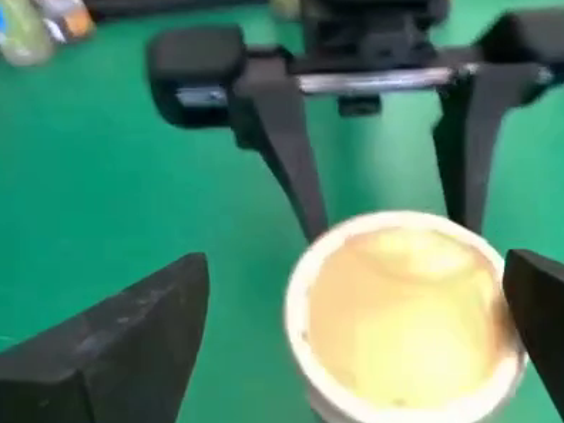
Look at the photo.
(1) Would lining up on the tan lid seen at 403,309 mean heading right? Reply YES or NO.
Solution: YES.
